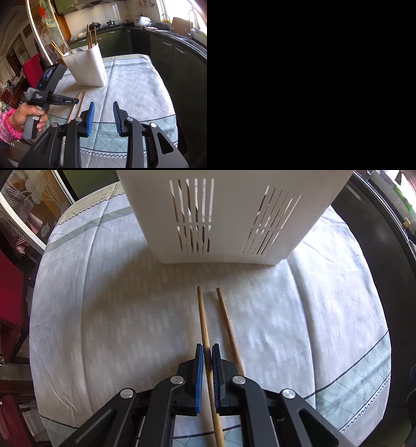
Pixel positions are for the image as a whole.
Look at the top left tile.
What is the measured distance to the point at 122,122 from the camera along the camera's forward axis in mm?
76

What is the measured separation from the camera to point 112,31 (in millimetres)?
1398

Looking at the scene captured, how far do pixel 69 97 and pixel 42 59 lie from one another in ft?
4.231

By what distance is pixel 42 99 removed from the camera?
0.128 meters

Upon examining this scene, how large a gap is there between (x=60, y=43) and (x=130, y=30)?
131.4cm

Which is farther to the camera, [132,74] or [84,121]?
[132,74]

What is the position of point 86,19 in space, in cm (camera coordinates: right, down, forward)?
(-43.6, -173.3, 153.6)

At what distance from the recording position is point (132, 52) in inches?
61.11

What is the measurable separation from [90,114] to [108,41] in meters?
1.781

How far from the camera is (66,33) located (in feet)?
4.968

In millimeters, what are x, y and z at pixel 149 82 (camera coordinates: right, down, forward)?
(178, -12, 265)

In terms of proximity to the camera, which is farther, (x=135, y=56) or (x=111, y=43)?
(x=111, y=43)

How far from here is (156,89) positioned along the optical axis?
0.232 m

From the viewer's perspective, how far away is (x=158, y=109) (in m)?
0.185

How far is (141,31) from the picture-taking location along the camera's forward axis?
0.846 m

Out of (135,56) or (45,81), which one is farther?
(135,56)

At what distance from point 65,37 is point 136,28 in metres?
1.492
